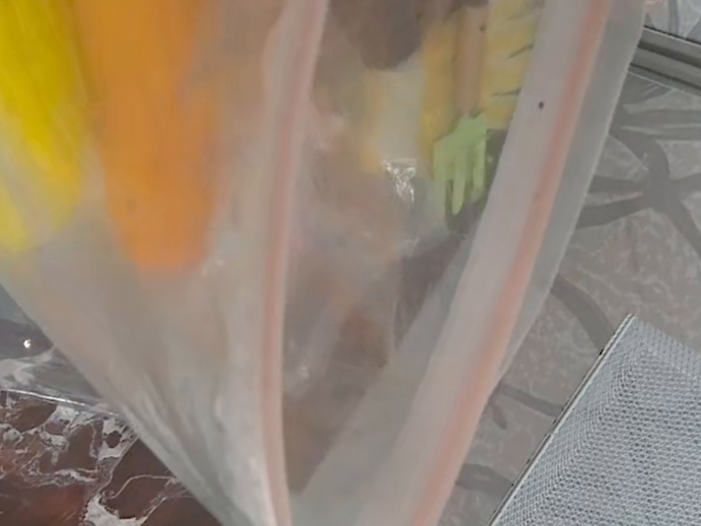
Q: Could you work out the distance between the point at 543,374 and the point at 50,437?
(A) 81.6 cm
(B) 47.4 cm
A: B
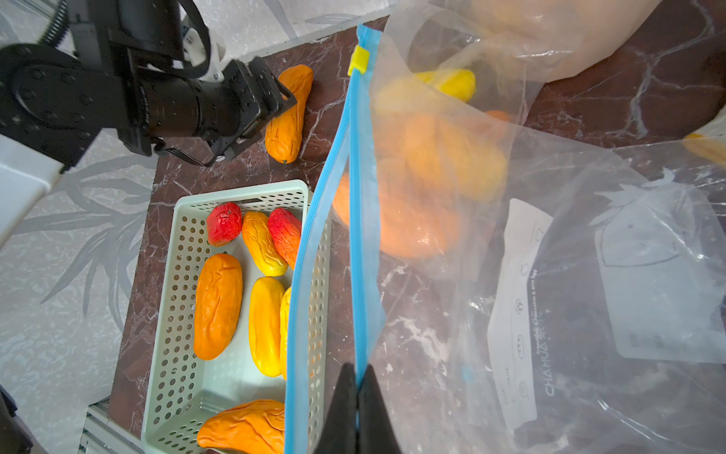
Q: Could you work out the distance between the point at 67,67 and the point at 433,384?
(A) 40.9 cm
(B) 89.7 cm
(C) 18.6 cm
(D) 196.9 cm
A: A
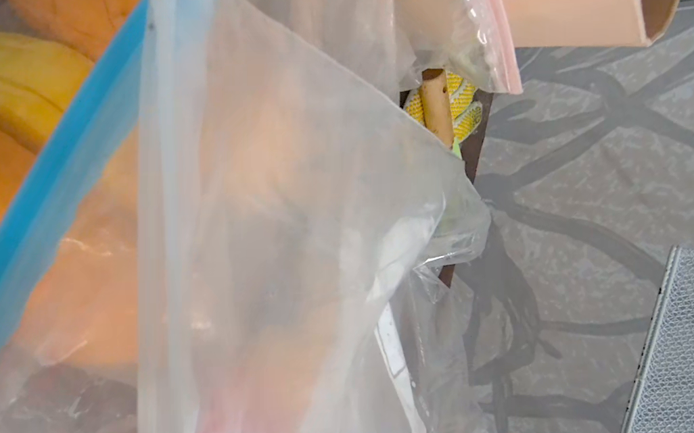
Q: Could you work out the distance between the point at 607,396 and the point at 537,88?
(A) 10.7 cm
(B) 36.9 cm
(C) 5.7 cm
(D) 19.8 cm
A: B
